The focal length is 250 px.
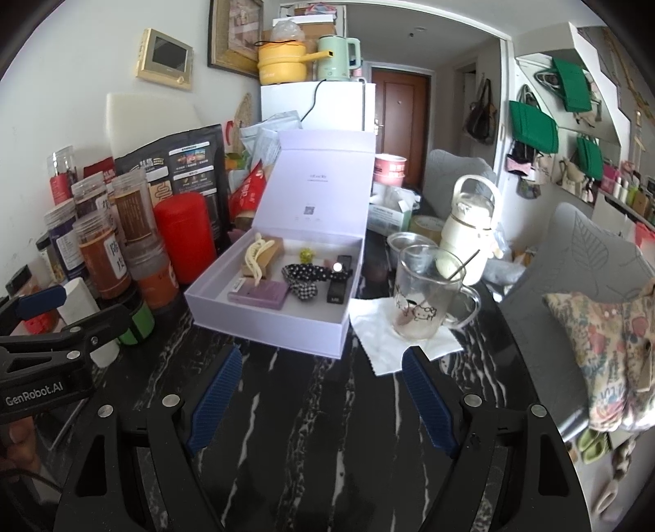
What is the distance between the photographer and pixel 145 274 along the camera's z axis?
1.033ft

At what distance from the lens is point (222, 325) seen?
1.072 feet

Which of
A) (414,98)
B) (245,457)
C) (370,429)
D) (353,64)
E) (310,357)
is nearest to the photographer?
(245,457)

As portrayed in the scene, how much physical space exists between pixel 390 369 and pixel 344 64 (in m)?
1.183

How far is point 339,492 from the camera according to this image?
0.555 feet

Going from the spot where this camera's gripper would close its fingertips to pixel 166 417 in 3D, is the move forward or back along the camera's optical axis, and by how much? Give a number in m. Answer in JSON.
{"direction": "back", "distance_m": 0.067}

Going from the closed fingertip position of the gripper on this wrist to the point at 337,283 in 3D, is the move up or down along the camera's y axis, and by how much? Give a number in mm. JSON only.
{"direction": "up", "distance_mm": 30}

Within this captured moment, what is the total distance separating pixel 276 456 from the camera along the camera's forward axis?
199 mm

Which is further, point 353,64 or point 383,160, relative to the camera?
point 353,64

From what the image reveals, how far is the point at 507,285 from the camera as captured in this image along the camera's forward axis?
4.742 feet

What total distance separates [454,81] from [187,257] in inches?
135.58

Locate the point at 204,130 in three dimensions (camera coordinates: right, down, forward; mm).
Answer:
(-240, -304, 409)

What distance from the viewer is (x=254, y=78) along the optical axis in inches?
36.73

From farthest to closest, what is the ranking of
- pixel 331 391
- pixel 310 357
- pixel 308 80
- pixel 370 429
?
1. pixel 308 80
2. pixel 310 357
3. pixel 331 391
4. pixel 370 429

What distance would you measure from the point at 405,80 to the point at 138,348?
4222mm

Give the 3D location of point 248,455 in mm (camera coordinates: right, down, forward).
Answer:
(-73, 174, 197)

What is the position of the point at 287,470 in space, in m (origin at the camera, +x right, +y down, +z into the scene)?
(-0.032, 0.181, 0.188)

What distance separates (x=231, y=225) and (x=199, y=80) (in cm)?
57.4

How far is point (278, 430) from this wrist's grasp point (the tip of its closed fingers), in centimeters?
15.8

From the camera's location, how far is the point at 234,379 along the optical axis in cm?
10.2

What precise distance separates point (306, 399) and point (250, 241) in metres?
0.330

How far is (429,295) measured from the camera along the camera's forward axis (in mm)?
263

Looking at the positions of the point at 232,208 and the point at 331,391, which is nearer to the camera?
the point at 331,391

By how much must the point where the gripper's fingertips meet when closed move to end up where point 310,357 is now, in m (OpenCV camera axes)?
(-0.016, 0.061, 0.175)

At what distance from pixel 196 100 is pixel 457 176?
2.936ft

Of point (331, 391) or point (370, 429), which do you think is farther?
point (331, 391)

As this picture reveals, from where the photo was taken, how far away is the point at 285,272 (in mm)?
419
